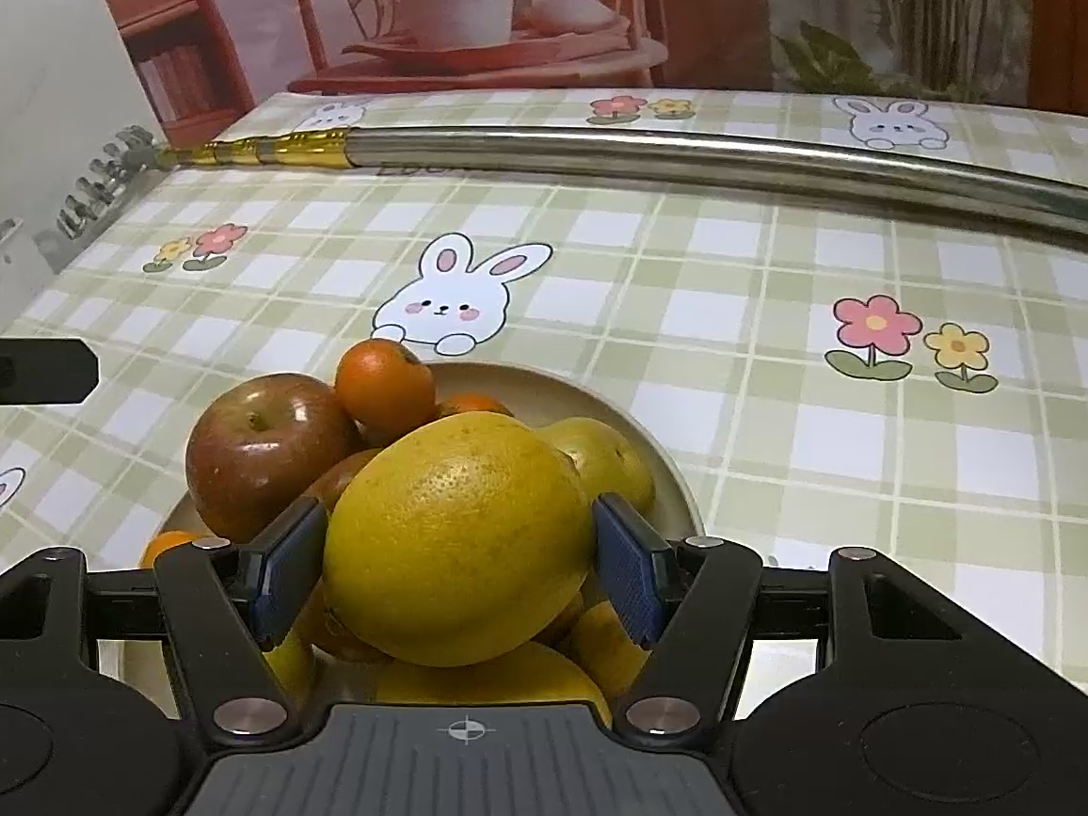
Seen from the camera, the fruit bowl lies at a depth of 216 mm.
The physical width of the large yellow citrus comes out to 54 mm.
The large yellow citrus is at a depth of 120 mm.
